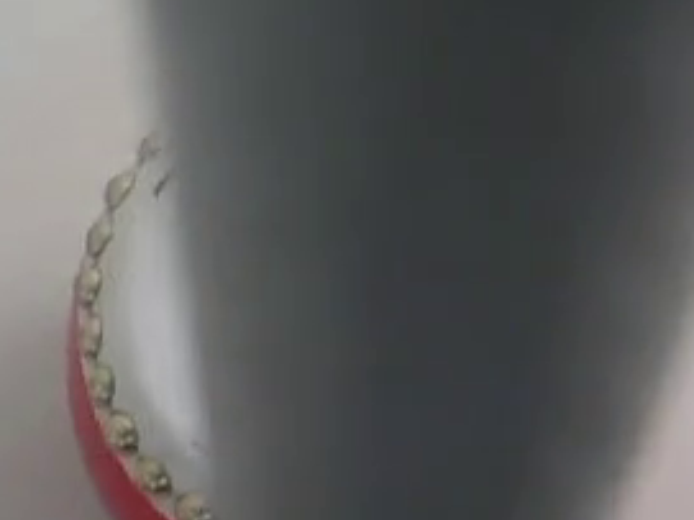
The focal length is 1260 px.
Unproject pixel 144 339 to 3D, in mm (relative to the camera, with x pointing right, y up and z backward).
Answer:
(-44, -17, -275)

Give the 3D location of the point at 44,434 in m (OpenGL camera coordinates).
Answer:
(-0.089, -0.051, -0.373)

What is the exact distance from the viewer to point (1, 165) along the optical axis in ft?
1.346

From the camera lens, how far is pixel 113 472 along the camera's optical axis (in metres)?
0.288

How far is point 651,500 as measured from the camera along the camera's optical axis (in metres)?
0.363

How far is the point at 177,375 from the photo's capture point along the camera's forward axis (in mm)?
275

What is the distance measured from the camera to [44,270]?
395 millimetres

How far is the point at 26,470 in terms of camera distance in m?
0.369

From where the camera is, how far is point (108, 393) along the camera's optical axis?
275 millimetres

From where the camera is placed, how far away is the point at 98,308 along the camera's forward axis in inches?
11.15

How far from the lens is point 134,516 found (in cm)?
29.4
